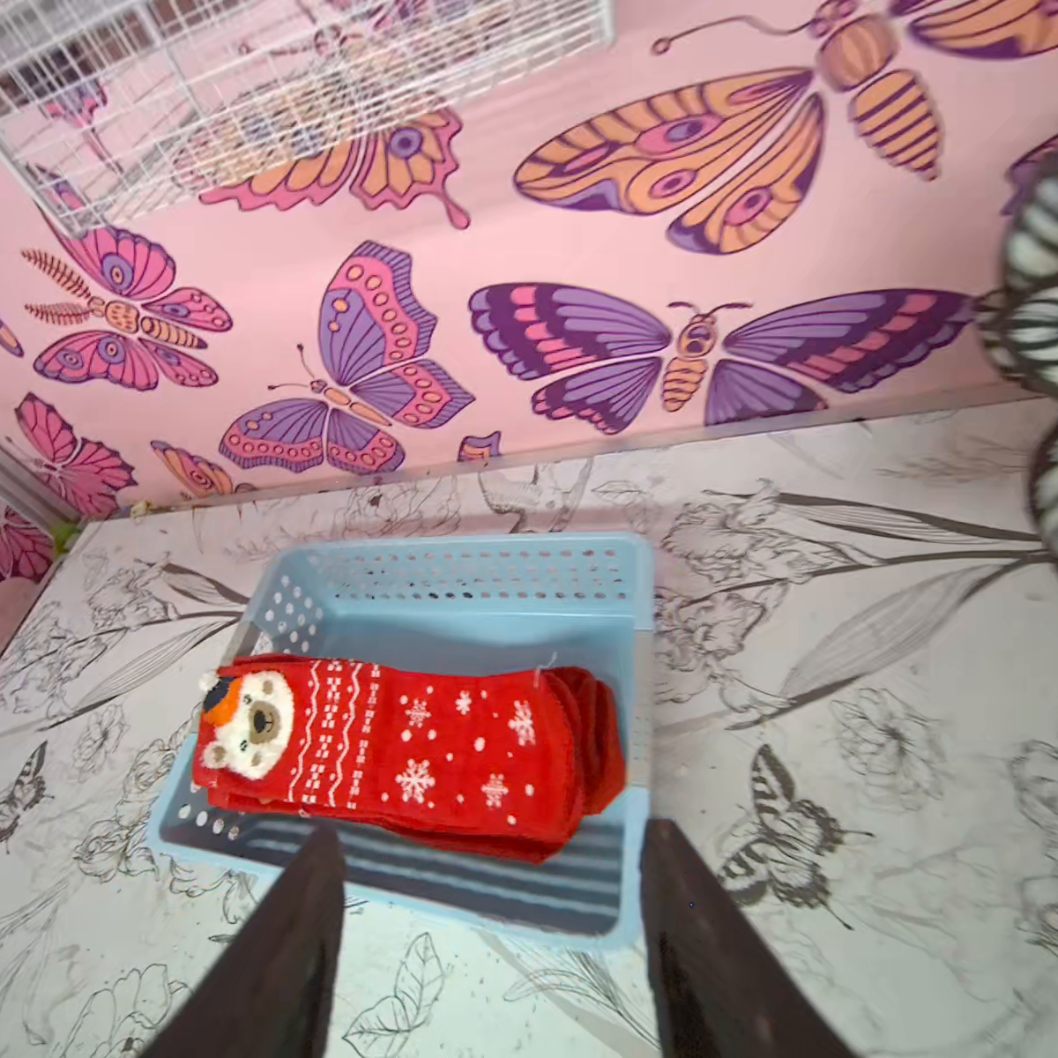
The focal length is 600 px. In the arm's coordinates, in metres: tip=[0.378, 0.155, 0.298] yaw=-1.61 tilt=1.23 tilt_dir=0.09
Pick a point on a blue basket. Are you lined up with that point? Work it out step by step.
Blue basket: at (449, 604)
Going straight down, the gripper lands at: (677, 1032)
Gap right in the picture ≈ -0.128 m
Gap up in the picture ≈ 0.249 m
Picture right, in the arm's axes = (cos(yaw), sin(yaw)) = (cos(-1.61), sin(-1.61)) = (-0.039, -0.999)
Picture up, in the arm's axes = (-sin(yaw), cos(yaw)) = (0.999, -0.039)
Move = gap right * picture right + gap up * picture up = -0.128 * (-0.039, -0.999) + 0.249 * (0.999, -0.039) = (0.254, 0.118) m
Target = tip + move = (0.378, 0.155) + (0.254, 0.118) = (0.632, 0.273) m
Length of the move = sqrt(0.254^2 + 0.118^2) = 0.280 m
Lined up (within 0.02 m)? 0.280 >= 0.02, so no
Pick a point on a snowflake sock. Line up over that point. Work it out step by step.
Snowflake sock: at (479, 765)
Going straight down, the gripper lands at: (677, 1032)
Gap right in the picture ≈ -0.089 m
Gap up in the picture ≈ 0.114 m
Picture right, in the arm's axes = (cos(yaw), sin(yaw)) = (cos(-1.61), sin(-1.61)) = (-0.039, -0.999)
Picture up, in the arm's axes = (-sin(yaw), cos(yaw)) = (0.999, -0.039)
Move = gap right * picture right + gap up * picture up = -0.089 * (-0.039, -0.999) + 0.114 * (0.999, -0.039) = (0.117, 0.084) m
Target = tip + move = (0.378, 0.155) + (0.117, 0.084) = (0.495, 0.239) m
Length of the move = sqrt(0.117^2 + 0.084^2) = 0.144 m
Lined up before the move (within 0.02 m)? 0.144 >= 0.02, so no
